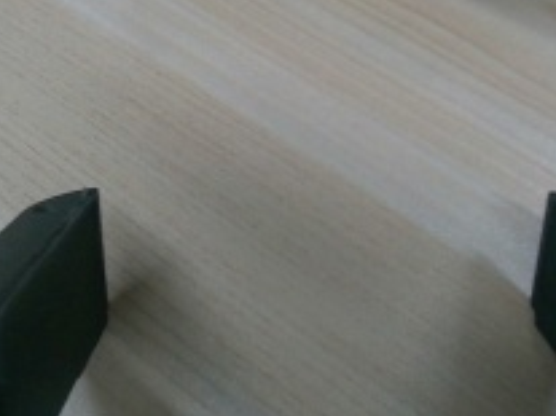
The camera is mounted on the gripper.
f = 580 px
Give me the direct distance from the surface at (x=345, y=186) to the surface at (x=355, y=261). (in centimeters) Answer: roughly 1.6 centimeters
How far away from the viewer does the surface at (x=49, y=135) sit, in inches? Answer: Depth: 4.8 inches.
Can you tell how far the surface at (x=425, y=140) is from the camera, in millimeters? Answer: The depth is 123 millimeters.
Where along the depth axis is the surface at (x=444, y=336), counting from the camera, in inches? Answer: About 4.1 inches.
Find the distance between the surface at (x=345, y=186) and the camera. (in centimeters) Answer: Roughly 11.8 centimeters.
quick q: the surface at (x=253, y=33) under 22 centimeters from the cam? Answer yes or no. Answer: Yes.
